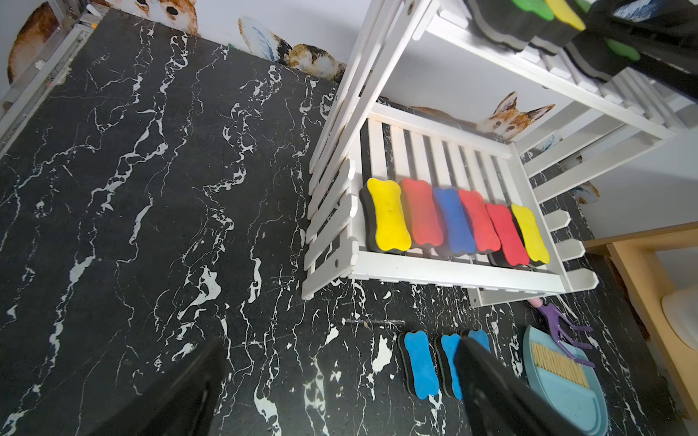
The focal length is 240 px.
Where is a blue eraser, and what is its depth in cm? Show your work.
Location: (461, 241)
Edge pixels: (453, 189), (457, 255)
Size in the image = √((457 − 453)² + (255 − 189)²) = 66 px
Real size ≈ 7.2 cm
Depth = focal length × real size / size in the image = 240 × 7.2 / 66 = 26.2 cm
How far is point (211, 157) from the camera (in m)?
0.358
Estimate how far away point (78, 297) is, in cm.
24.6
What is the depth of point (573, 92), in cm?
18.2
